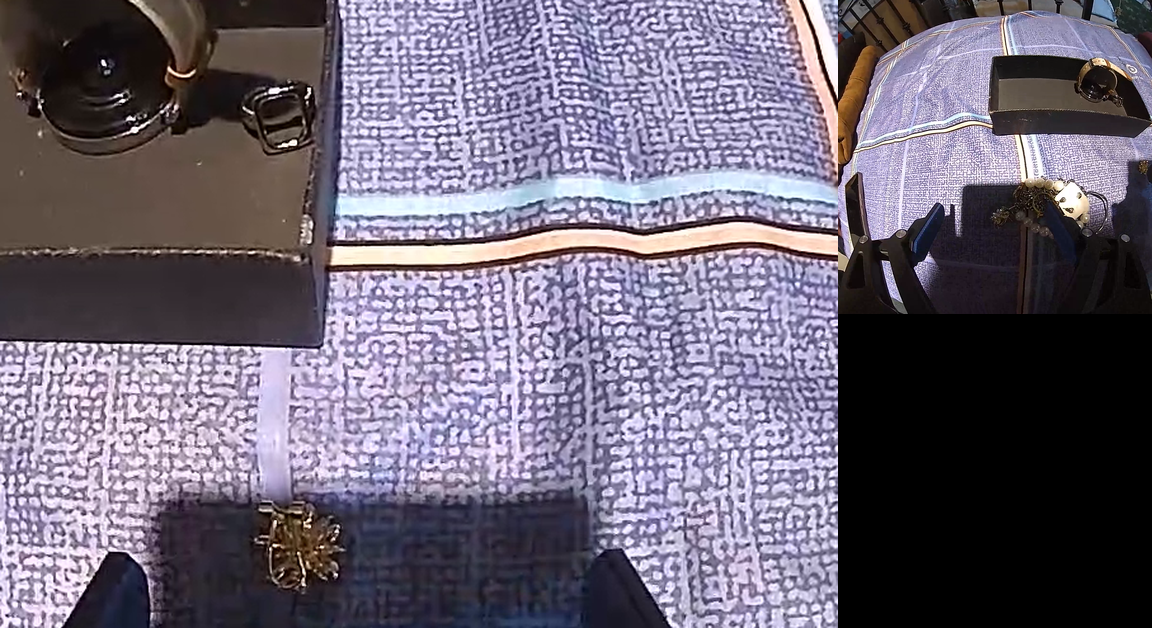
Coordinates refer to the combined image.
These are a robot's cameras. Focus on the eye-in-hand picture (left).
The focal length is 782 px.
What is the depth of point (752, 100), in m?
0.179
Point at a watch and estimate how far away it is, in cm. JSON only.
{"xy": [108, 43], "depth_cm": 18.6}
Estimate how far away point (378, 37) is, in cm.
20.0
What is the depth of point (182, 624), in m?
0.154
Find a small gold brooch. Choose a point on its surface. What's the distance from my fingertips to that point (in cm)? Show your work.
Where the fingertips would meet: at (365, 573), depth ≈ 12.9 cm
Small gold brooch: at (296, 547), depth ≈ 15.8 cm
Ahead = object depth - fingertip depth = 15.8 - 12.9 = 2.9 cm
Right of the fingertips ≈ -1.4 cm
Down from the fingertips ≈ 0.3 cm
Distance = sqrt(ahead^2 + right^2 + down^2) = sqrt(2.9^2 + (-1.4)^2 + 0.3^2) = 3.2 cm
